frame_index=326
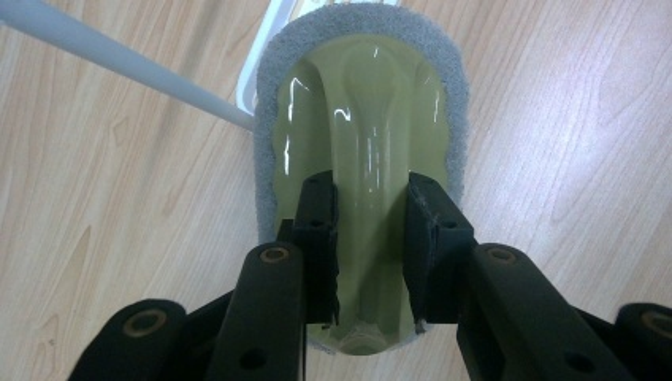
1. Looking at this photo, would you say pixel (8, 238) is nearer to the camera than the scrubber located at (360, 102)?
No
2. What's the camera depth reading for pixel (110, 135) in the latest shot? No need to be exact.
Roughly 25 cm
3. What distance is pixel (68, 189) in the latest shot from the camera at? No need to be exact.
Roughly 26 cm
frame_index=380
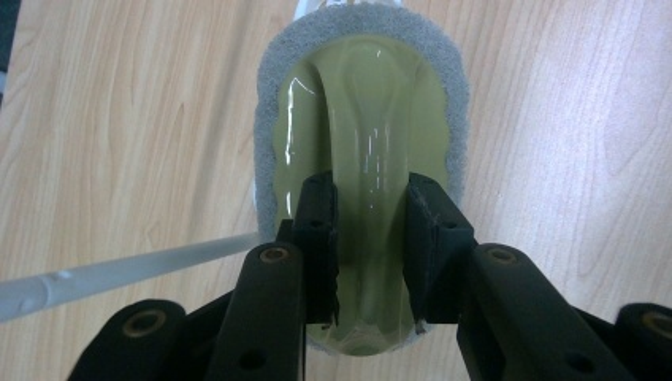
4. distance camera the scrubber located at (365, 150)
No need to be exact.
Roughly 10 cm
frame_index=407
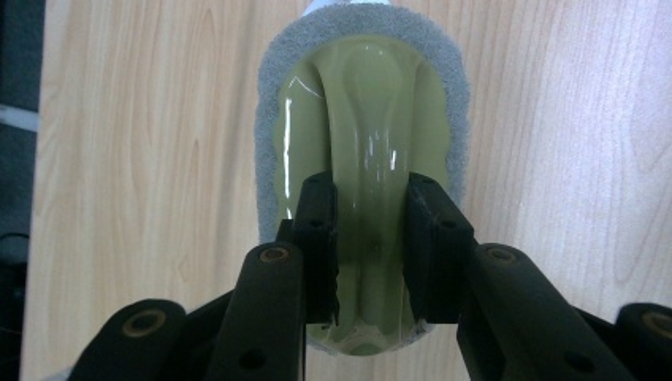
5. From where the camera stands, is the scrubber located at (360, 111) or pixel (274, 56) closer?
The scrubber located at (360, 111)
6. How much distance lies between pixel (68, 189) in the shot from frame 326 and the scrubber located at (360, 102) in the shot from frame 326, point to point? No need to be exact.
Roughly 26 cm
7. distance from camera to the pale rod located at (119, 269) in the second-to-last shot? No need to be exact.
Roughly 9 cm
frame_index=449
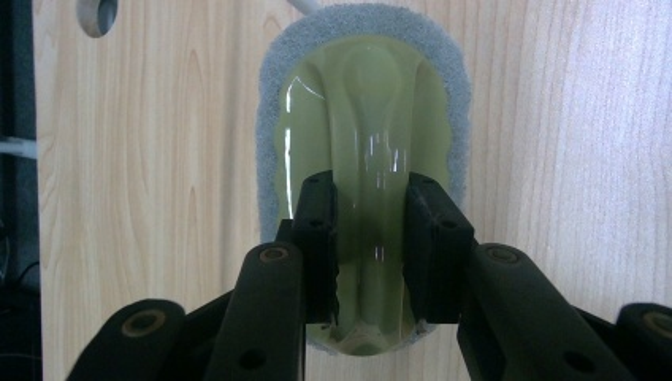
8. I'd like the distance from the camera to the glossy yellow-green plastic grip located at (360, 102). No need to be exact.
Roughly 10 cm
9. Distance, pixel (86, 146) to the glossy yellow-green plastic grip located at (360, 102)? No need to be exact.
Roughly 29 cm
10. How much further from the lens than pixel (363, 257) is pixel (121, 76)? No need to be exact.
Roughly 17 cm
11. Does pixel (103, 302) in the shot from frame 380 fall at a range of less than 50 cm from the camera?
Yes
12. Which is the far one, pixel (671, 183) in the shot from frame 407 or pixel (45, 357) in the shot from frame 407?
Pixel (45, 357) in the shot from frame 407
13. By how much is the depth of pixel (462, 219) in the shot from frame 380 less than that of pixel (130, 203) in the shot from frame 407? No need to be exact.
21 cm
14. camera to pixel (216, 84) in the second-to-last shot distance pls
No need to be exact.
Roughly 26 cm
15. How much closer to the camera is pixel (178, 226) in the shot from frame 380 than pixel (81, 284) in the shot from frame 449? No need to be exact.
5 cm
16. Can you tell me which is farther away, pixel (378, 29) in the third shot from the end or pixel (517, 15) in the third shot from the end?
Pixel (517, 15) in the third shot from the end
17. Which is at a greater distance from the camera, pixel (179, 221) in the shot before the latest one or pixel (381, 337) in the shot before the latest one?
Pixel (179, 221) in the shot before the latest one
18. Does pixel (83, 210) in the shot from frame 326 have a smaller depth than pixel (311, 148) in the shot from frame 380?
No
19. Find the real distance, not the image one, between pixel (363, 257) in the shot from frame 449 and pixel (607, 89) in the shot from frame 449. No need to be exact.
Roughly 15 cm
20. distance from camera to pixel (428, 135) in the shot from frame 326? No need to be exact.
Roughly 11 cm
